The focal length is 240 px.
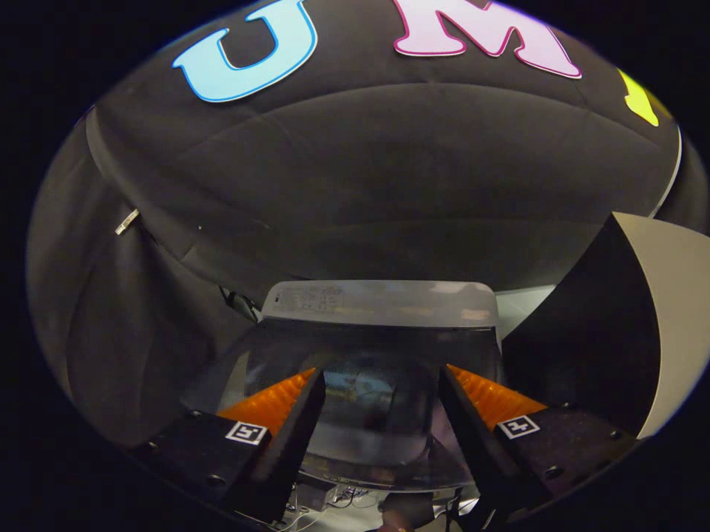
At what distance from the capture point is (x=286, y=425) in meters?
0.082

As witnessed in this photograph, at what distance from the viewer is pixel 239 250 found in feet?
2.477

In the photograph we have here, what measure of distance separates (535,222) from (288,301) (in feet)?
1.932

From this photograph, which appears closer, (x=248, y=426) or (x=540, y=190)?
(x=248, y=426)

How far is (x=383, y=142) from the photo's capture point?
39.5cm

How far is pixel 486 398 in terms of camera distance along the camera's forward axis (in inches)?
3.59

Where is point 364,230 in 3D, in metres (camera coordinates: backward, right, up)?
(-0.614, 0.023, 0.103)

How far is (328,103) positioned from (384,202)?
0.282 meters

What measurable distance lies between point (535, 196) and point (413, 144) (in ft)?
0.992

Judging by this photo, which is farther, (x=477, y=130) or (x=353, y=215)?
(x=353, y=215)

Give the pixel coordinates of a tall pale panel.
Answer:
(685, 310)

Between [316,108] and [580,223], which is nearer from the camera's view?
[316,108]

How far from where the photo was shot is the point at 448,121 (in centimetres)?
32.9

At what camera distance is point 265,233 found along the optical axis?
2.196 feet

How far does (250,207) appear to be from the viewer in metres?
0.586

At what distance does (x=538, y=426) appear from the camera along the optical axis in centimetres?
5.0

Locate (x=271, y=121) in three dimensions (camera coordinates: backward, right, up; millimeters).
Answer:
(-371, -171, 322)

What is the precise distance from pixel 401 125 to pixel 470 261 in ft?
1.588
